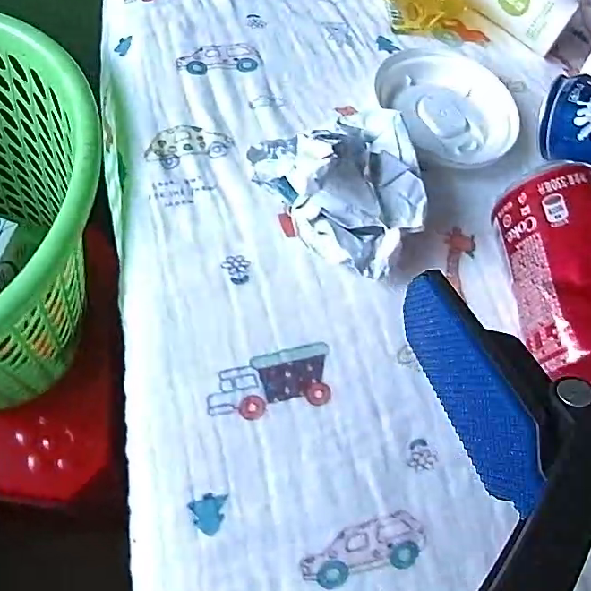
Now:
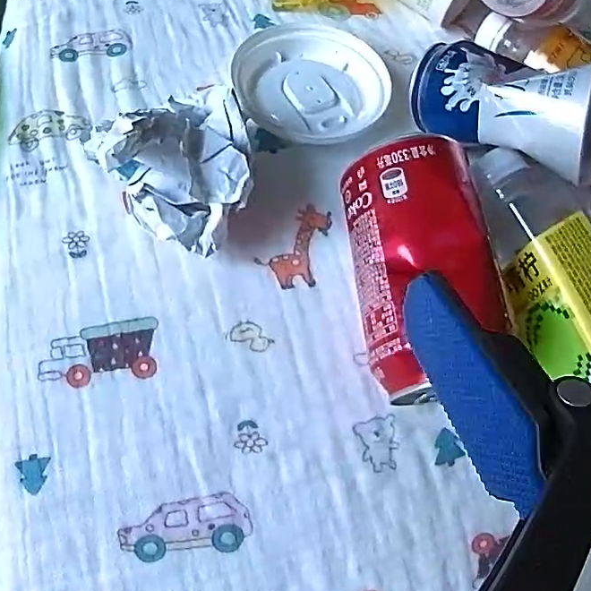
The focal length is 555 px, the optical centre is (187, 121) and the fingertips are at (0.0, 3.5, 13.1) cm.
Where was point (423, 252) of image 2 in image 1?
[585, 272]
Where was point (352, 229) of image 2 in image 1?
[513, 251]
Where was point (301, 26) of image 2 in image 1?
[425, 51]
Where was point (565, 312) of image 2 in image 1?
out of view
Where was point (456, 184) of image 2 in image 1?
out of view
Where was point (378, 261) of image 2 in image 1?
[546, 281]
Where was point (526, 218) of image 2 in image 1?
out of view
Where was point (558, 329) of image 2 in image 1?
out of view
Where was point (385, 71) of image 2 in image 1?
[510, 98]
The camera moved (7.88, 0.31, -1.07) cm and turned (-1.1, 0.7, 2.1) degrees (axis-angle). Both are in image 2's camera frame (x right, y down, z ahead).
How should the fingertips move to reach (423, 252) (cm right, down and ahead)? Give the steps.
Match in image 1: (585, 272)
Lens distortion: too large to triangulate
Estimated depth ~ 20.1 cm
Right of the camera ~ 9.4 cm
Down from the camera ~ 5.2 cm
From the fingertips = (right, down, depth) - fingertips = (9.4, 5.2, 20.1) - (0.0, 3.5, 13.1) = (9.4, 1.7, 7.0) cm
Is that point where the fingertips would close? no
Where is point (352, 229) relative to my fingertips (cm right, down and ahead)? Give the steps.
Match in image 1: (513, 251)
Lens distortion: too large to triangulate
Estimated depth ~ 23.4 cm
Right of the camera ~ 7.3 cm
Down from the camera ~ 4.8 cm
From the fingertips = (right, down, depth) - fingertips = (7.3, 4.8, 23.4) - (0.0, 3.5, 13.1) = (7.3, 1.3, 10.3) cm
Is that point where the fingertips would close? no
